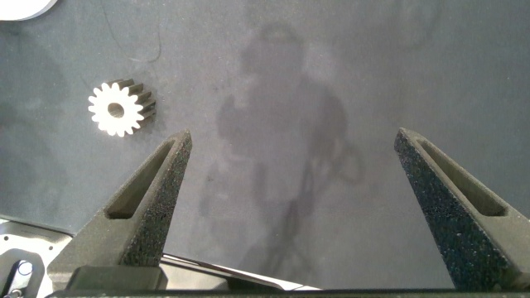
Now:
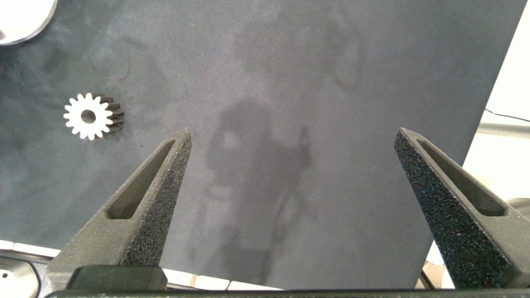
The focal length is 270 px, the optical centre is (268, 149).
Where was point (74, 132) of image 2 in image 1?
[101, 128]
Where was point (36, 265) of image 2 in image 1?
hidden
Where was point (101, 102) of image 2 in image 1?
[129, 93]
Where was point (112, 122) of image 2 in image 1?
[142, 117]
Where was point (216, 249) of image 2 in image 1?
[255, 247]
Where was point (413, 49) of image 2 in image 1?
out of view
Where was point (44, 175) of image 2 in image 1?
[75, 165]
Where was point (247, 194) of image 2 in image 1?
[292, 196]
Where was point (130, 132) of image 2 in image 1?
[163, 123]
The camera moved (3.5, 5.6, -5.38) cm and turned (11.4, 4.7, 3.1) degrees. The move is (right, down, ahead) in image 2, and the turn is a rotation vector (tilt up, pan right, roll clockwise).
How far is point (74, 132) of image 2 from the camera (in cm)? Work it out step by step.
In image 1: (101, 128)
Lens distortion: small
Corrected for the turn = (101, 128) rotated by (-11.4, -4.7, -3.1) degrees = (68, 193)
Shift in y = 193 − 132 = 61 px
Pixels from centre = 193 − 149 = 44 px
Depth = (focal length × move down − pixels from centre × move ahead) ÷ shift = (270 × 5.6 − 44 × (-5.38)) ÷ 61 = (1512 − (-236.72)) ÷ 61 = 1748.72 ÷ 61 = 28.7 cm
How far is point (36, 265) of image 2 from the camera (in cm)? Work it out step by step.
In image 1: hidden, so can't triangulate
Depth by eye ≈ 39.8 cm
